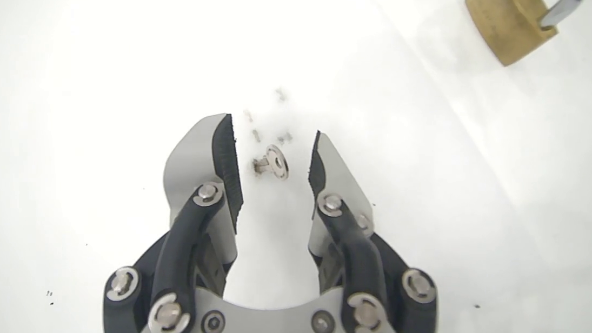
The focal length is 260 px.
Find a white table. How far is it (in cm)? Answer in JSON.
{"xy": [111, 43], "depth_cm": 20.3}
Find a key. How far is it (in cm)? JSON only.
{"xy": [274, 162], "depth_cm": 15.3}
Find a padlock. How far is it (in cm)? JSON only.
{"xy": [511, 12], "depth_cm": 11.1}
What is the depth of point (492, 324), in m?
0.124
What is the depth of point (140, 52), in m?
0.195
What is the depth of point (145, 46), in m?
0.195
